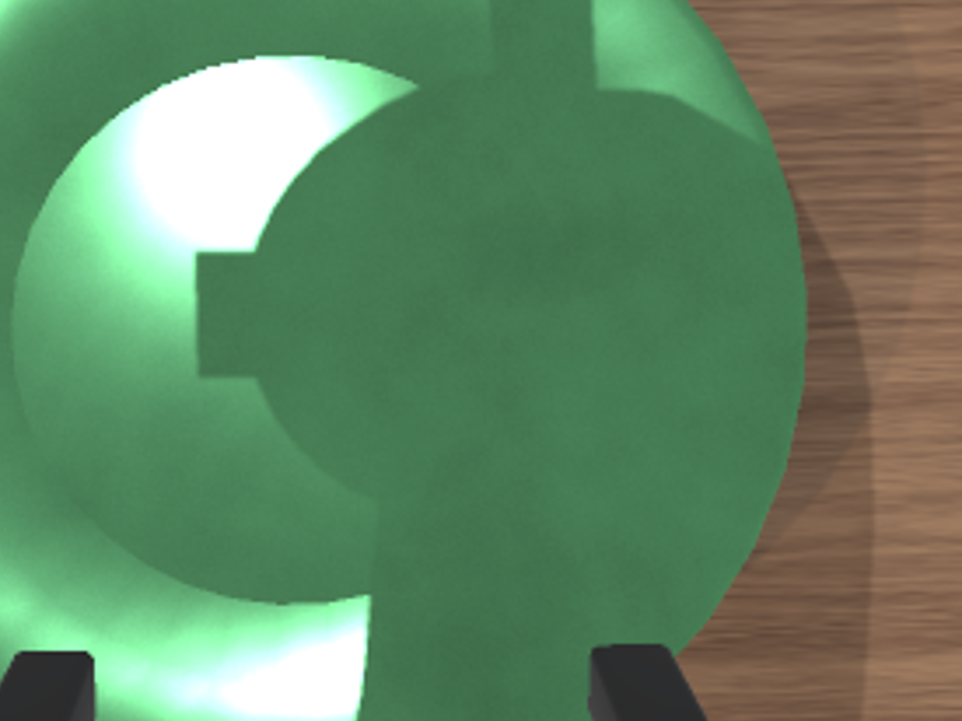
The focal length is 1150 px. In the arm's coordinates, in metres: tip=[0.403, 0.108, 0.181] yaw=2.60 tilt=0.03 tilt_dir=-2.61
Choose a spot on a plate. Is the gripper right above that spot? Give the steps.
Plate: at (288, 313)
Spot straight below the gripper: (331, 338)
Error right in the image ≈ -0.009 m
Error up in the image ≈ 0.006 m
Image right, in the arm's axes = (cos(yaw), sin(yaw)) = (cos(2.60), sin(2.60)) = (-0.857, 0.516)
Image up, in the arm's axes = (-sin(yaw), cos(yaw)) = (-0.516, -0.857)
Move = error right × image right + error up × image up = -0.009 × (-0.857, 0.516) + 0.006 × (-0.516, -0.857) = (0.005, -0.010) m
New position = tip + move = (0.403, 0.108) + (0.005, -0.010) = (0.408, 0.098) m
Distance to move = √(0.005² + (-0.010)²) = 0.011 m
Lined up (within 0.02 m)? 0.011 < 0.02, so yes
